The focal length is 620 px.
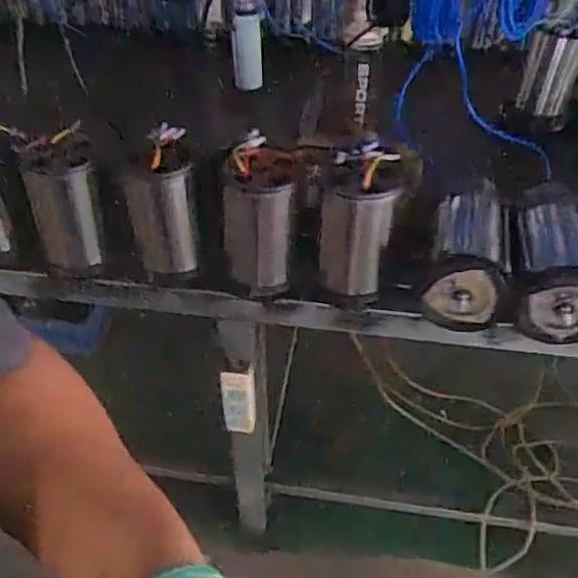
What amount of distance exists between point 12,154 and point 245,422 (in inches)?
23.43

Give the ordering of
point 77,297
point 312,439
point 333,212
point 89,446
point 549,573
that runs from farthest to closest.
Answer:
point 312,439, point 549,573, point 77,297, point 333,212, point 89,446

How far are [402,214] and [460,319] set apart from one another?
30.3cm

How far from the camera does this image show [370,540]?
4.764ft

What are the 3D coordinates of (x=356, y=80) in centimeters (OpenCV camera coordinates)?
(13.3, -41.0, 121.2)

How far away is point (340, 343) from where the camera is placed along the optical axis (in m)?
1.561

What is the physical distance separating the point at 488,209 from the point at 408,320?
0.788 ft

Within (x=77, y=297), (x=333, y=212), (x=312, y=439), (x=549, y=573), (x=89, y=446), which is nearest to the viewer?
(x=89, y=446)

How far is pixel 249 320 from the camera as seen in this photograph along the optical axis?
1003 mm

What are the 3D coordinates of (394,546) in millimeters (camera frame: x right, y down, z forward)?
(246, 598, 1431)

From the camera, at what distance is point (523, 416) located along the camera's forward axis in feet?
5.329

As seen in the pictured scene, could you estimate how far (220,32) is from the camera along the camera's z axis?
1.321 meters

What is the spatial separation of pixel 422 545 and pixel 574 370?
563mm

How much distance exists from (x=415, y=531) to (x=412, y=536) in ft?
0.044

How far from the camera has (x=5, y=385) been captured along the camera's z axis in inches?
15.19

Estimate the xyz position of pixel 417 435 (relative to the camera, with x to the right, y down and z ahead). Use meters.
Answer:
(0.323, 0.366, 1.544)

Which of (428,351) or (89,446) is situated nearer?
(89,446)

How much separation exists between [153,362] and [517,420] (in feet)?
3.348

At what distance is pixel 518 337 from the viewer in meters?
0.918

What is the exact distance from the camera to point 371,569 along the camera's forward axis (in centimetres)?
143.2

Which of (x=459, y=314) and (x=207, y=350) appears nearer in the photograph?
(x=459, y=314)

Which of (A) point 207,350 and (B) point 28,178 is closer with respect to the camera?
(B) point 28,178

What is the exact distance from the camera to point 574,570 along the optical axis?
1.288 m
